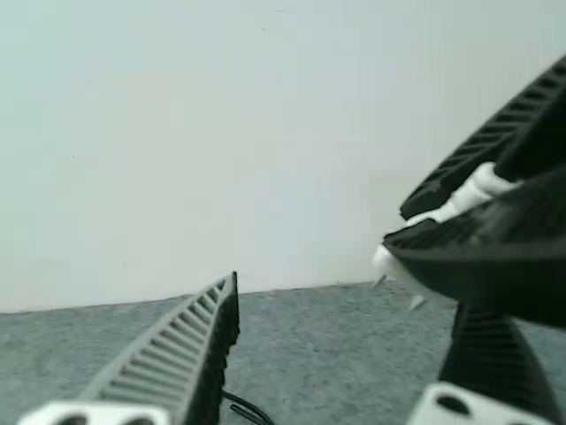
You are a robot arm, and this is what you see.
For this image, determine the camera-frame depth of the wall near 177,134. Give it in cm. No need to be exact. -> 39 cm.
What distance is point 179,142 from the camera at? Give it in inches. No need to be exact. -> 16 in.
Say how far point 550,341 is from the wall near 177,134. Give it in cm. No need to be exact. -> 39 cm.
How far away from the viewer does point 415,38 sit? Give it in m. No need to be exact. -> 0.36 m.
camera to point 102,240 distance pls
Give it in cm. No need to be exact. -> 43 cm.
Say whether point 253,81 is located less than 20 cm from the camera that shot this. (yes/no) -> No.
